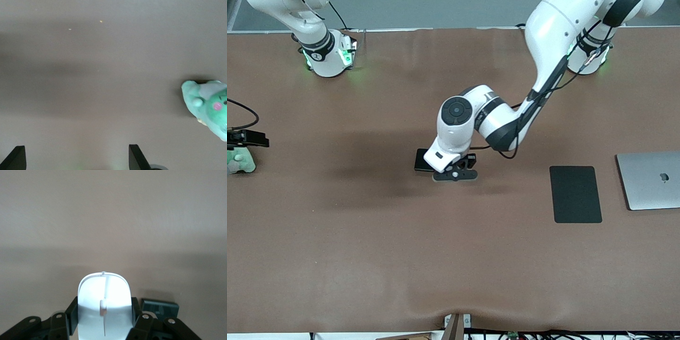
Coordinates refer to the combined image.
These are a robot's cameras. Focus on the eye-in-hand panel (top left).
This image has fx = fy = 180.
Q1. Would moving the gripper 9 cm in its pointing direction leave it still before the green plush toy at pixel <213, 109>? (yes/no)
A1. yes

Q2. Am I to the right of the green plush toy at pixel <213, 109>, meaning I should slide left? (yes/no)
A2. no

